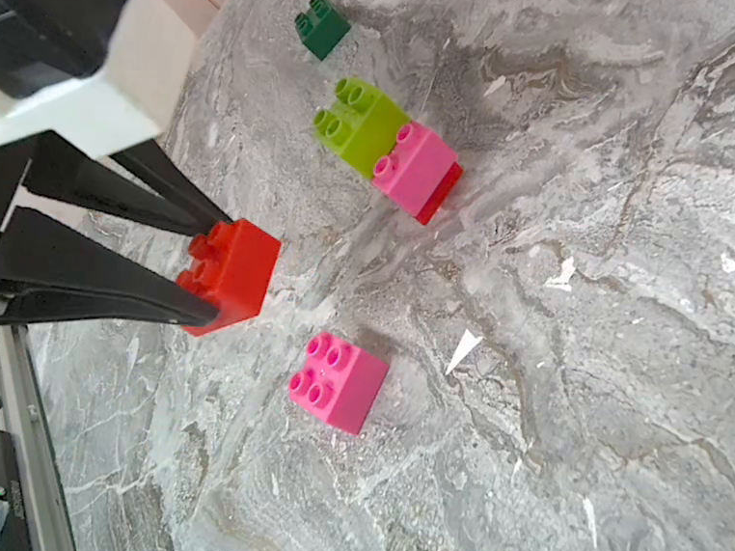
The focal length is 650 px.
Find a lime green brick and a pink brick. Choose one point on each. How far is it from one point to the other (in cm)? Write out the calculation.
Lime green brick: pixel (358, 127), depth ≈ 27.8 cm
Pink brick: pixel (339, 381), depth ≈ 27.7 cm
Gap in the image plane ≈ 10.2 cm
Depth gap = 27.8 − 27.7 = 0.1 cm
Straight-line distance = √(gap in the image plane² + depth gap²) = √(10.2² + 0.1²) = 10.2 cm
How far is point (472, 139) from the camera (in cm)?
32.3
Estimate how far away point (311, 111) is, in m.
0.452
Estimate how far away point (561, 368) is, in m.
0.233
